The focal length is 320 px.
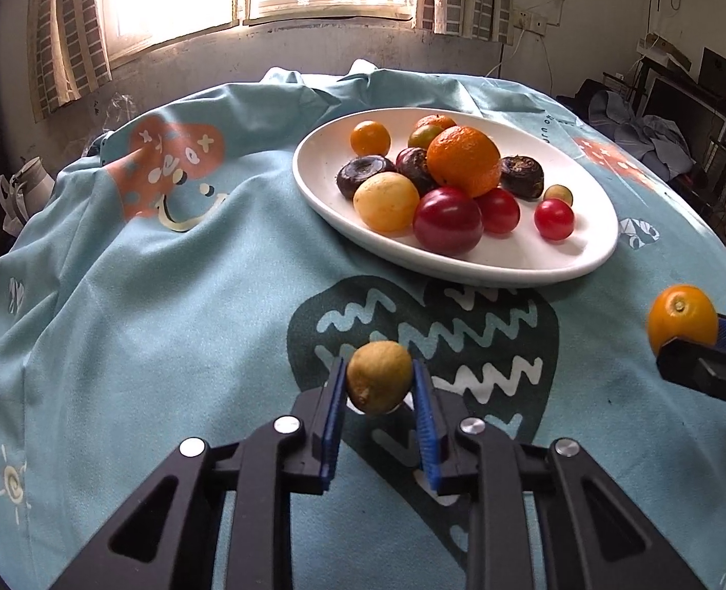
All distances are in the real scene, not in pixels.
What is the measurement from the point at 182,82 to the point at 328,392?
1.113 meters

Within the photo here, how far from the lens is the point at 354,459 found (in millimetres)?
117

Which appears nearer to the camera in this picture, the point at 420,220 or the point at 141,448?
the point at 141,448

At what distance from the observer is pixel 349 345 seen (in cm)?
14.5

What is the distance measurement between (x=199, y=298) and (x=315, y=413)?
0.116 meters

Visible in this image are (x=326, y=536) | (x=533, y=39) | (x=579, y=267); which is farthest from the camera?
(x=533, y=39)

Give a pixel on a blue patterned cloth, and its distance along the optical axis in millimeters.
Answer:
(147,319), 153 millimeters

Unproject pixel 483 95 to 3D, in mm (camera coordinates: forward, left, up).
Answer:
(359, -169, 284)

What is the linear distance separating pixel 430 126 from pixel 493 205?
0.335ft

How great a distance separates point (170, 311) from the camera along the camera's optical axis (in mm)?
158

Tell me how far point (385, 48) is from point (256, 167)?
904 mm

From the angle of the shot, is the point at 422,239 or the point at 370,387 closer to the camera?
the point at 370,387

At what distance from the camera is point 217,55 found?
2.285ft

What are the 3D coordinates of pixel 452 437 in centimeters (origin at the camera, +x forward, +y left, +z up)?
(7.8, -2.4, -3.9)

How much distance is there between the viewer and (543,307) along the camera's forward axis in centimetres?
15.7

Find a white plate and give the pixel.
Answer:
(573,263)

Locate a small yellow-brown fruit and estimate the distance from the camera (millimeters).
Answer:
(379, 377), 108 millimeters

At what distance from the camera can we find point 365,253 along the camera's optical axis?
17.4 centimetres

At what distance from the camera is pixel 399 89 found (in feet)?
1.108

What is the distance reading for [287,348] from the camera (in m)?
0.142
